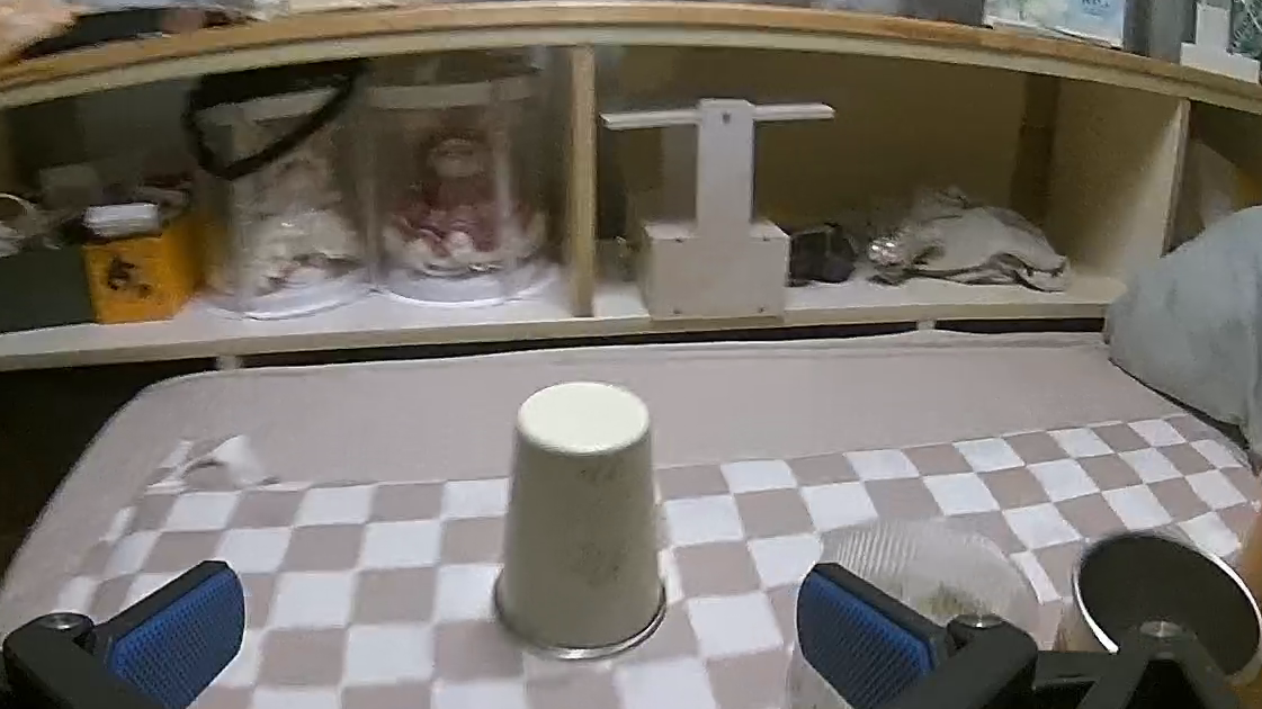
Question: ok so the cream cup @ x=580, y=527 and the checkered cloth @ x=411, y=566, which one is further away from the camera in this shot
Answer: The checkered cloth.

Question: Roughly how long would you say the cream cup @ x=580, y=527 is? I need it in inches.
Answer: 4.9 inches.

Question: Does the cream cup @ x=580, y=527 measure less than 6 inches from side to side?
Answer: Yes.

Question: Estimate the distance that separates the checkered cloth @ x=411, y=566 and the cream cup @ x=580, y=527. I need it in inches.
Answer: 4.6 inches.

